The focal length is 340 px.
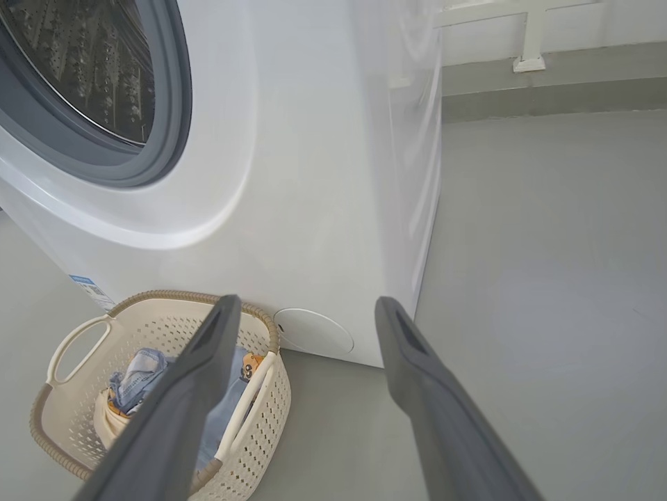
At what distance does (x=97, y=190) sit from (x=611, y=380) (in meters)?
0.672

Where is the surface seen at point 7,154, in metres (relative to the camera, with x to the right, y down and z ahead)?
(-0.436, -0.131, 0.412)

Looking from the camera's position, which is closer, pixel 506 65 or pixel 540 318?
pixel 540 318

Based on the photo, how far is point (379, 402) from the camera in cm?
44.8

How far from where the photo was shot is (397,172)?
1.085 ft

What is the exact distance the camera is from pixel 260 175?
29.0cm

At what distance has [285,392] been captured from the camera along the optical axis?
16.60 inches

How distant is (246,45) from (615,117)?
956 millimetres

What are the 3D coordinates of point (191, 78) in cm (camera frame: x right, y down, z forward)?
(-11.6, -13.9, 27.4)

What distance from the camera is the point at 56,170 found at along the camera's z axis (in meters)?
0.407

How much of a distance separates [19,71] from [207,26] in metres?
0.344

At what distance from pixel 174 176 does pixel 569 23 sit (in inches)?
46.42

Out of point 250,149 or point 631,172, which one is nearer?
point 250,149

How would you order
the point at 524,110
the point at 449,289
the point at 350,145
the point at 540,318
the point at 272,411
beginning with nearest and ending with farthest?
the point at 350,145 → the point at 272,411 → the point at 540,318 → the point at 449,289 → the point at 524,110

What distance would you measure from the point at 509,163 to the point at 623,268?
1.116 ft

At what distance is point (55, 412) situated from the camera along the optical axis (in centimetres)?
37.8

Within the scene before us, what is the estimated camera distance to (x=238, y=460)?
0.316 metres

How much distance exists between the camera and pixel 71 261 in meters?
0.533

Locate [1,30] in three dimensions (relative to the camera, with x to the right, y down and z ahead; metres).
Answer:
(-0.398, -0.268, 0.370)

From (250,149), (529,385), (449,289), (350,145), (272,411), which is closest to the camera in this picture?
(350,145)

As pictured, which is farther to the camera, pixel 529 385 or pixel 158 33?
pixel 529 385

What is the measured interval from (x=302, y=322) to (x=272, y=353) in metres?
0.077

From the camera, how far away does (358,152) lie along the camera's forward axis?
0.251 metres
